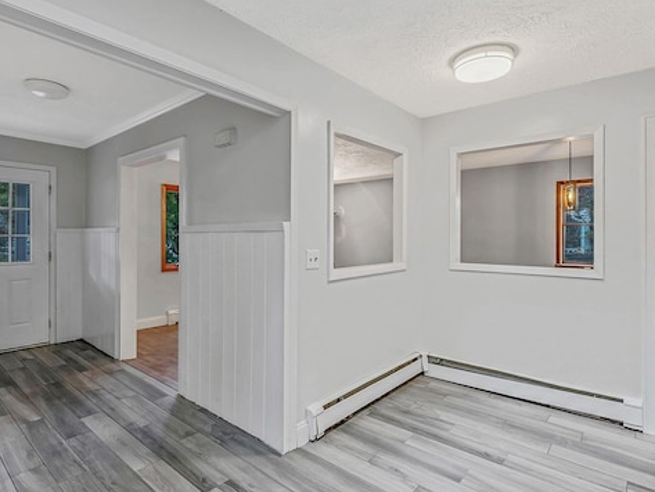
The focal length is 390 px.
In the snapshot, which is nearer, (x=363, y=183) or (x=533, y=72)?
(x=533, y=72)

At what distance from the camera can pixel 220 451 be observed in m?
2.25

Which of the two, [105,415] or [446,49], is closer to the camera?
[446,49]

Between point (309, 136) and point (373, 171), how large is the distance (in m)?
3.04

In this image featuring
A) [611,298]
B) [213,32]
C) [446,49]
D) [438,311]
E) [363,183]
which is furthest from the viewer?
[363,183]

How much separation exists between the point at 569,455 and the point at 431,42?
8.05 feet

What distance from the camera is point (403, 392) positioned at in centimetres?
307

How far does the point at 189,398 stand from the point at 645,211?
11.1ft

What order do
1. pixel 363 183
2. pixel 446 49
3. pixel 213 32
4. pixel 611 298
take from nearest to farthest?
1. pixel 213 32
2. pixel 446 49
3. pixel 611 298
4. pixel 363 183

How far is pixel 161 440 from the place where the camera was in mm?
2362

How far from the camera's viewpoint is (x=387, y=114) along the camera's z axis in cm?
303

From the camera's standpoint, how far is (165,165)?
5.19m

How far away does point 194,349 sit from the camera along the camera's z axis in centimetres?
285

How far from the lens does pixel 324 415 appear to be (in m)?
2.46

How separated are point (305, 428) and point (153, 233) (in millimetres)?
3811

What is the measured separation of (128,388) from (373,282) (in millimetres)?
2143

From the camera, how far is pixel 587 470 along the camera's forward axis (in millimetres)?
2102

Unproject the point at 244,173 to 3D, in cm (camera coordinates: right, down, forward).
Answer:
(-56, -48, 254)

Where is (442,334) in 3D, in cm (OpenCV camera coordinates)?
(100, 77, 341)

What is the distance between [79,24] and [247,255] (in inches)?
55.9

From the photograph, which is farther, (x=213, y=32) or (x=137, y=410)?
(x=137, y=410)

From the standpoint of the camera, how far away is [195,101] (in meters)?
2.96

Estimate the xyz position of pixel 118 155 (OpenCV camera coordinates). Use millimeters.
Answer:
(-2171, -936, 3927)
